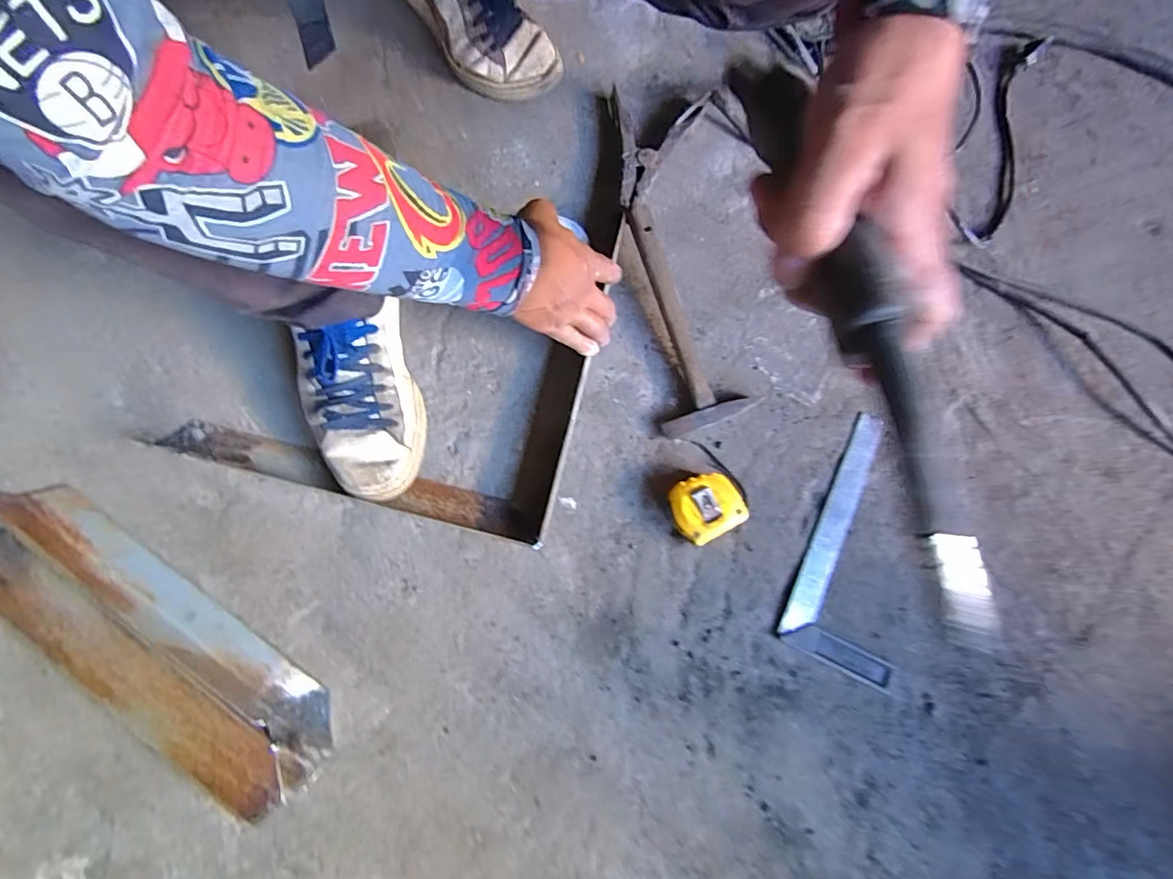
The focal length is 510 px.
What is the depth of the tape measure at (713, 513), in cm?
49.2
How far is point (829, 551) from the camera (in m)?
0.493
